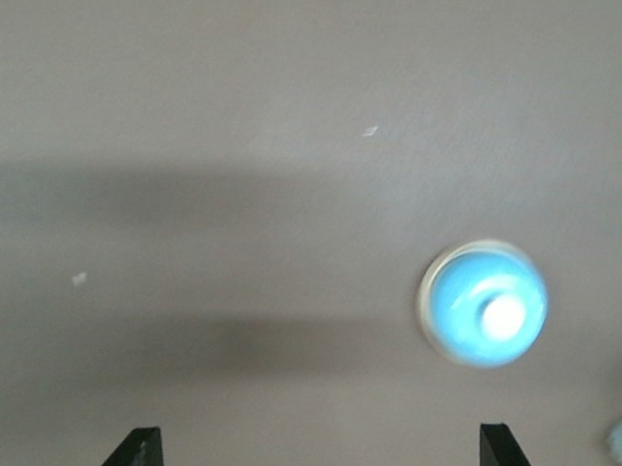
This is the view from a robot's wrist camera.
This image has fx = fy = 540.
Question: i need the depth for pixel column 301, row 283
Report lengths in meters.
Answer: About 0.287 meters.

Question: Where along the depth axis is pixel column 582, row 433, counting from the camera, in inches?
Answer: About 11.6 inches.

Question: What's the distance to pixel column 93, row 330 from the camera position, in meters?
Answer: About 0.287 meters.

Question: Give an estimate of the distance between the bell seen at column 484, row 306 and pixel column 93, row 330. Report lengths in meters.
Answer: About 0.199 meters.

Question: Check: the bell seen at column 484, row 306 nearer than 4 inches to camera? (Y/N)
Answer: N.

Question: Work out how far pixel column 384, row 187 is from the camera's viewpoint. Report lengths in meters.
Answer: About 0.283 meters.

